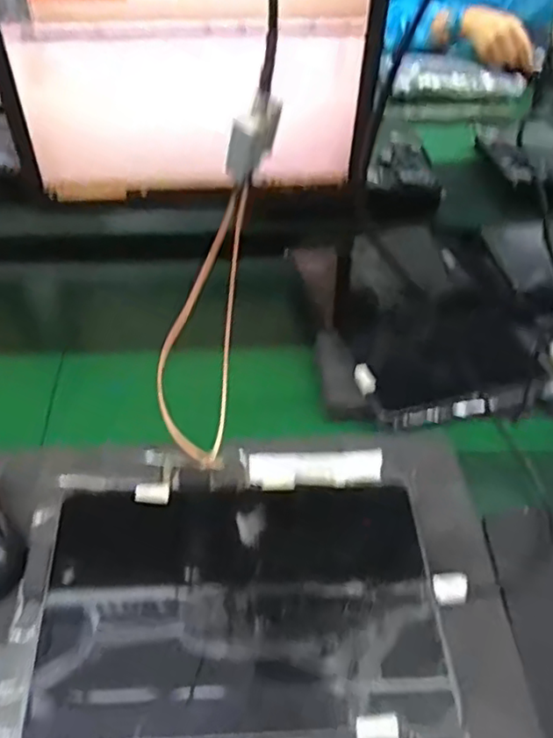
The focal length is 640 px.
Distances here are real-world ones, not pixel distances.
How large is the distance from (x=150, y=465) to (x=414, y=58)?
86.4cm

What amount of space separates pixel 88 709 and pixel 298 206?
53.4cm

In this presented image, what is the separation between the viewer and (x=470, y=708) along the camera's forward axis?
381mm

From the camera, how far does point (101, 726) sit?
366 millimetres

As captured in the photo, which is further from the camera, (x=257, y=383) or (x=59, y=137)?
(x=59, y=137)

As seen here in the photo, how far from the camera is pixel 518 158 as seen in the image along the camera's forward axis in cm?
85.0

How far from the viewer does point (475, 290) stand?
2.183 ft

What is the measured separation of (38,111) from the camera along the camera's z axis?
61.1 centimetres

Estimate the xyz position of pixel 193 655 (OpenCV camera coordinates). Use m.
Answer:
(-0.050, 0.172, 0.384)

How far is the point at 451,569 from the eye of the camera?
43.6 centimetres

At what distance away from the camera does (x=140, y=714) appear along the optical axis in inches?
14.56

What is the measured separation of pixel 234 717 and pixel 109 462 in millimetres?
204

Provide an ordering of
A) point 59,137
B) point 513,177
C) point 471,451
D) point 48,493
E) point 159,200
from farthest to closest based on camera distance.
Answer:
1. point 513,177
2. point 159,200
3. point 59,137
4. point 471,451
5. point 48,493

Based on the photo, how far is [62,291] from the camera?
0.763 meters

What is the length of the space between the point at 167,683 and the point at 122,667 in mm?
28

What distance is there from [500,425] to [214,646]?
292 millimetres

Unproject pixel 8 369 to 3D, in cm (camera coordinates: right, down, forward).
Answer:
(-30.2, 0.1, 70.6)

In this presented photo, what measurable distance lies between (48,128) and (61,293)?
208 millimetres

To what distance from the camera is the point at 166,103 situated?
626mm

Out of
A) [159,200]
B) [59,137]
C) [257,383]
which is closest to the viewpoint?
[257,383]

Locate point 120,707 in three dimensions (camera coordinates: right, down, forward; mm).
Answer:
(-91, 197, 370)

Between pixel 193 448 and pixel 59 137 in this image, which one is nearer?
pixel 193 448

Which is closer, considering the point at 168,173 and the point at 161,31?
the point at 161,31
